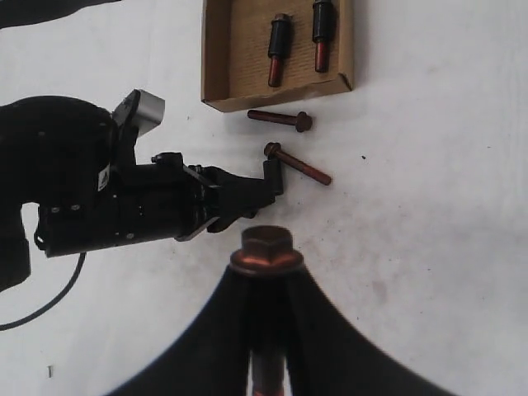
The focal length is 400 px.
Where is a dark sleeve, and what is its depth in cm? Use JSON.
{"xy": [17, 12], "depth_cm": 68.6}
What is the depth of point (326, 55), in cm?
39.2
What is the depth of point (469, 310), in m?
0.31
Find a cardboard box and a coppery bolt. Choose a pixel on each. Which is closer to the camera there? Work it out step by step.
Cardboard box: at (237, 25), depth ≈ 45.7 cm
Coppery bolt: at (266, 253), depth ≈ 9.9 cm
Compare the depths: 9.9 < 45.7
Closer: coppery bolt
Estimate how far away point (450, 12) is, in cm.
35.3
